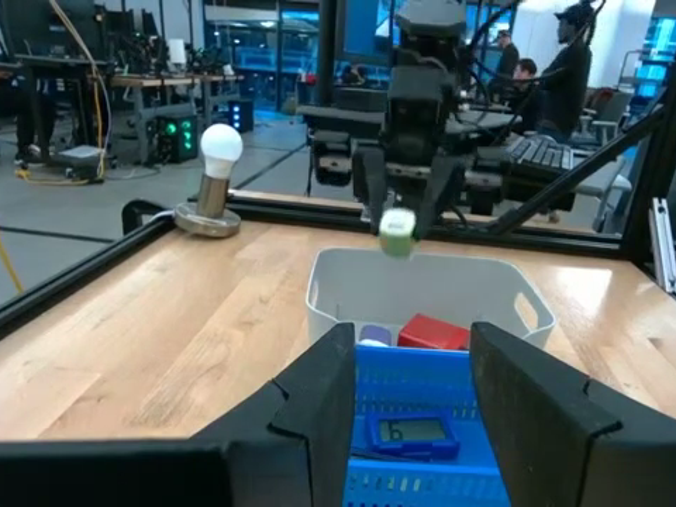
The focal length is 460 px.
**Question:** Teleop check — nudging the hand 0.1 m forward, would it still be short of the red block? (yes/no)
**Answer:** Yes.

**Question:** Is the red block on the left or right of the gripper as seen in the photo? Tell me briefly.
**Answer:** Right, no doubt.

